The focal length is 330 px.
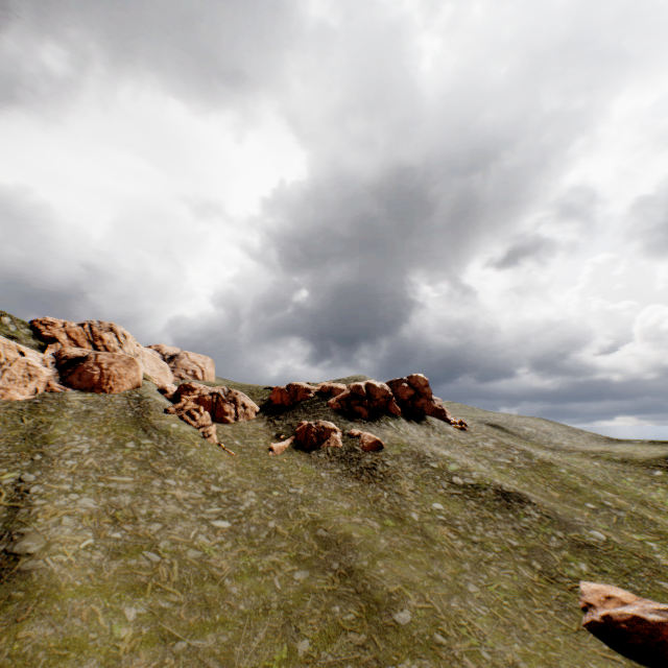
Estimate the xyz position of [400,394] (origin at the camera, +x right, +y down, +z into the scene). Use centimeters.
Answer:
(1196, 1083, 6025)

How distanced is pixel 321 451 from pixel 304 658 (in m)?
25.0

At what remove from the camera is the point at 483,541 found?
29609 millimetres

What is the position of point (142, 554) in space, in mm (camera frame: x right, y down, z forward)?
(-12651, 14582, 22062)

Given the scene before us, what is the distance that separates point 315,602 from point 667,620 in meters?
22.6

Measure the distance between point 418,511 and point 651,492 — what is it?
33201mm

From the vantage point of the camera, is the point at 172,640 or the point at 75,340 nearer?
the point at 172,640

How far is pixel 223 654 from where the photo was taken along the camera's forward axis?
17234 millimetres

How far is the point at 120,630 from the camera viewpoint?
16969mm

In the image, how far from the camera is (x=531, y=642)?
794 inches

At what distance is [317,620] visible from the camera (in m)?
19.9

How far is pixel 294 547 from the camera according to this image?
26.0 metres

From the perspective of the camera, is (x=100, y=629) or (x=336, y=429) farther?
(x=336, y=429)

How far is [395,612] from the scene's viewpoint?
20.7 metres

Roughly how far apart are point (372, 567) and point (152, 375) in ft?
202

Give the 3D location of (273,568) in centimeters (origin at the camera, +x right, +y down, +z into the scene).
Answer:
(-425, 1661, 2367)

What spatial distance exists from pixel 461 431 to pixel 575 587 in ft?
99.7

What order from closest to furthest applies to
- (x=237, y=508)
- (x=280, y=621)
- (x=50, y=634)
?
1. (x=50, y=634)
2. (x=280, y=621)
3. (x=237, y=508)

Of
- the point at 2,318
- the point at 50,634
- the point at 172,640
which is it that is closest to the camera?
the point at 50,634

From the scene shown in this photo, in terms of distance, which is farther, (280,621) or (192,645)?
(280,621)

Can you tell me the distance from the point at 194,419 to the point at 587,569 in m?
42.2

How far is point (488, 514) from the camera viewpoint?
33312mm

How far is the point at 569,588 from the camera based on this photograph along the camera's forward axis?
25406 mm
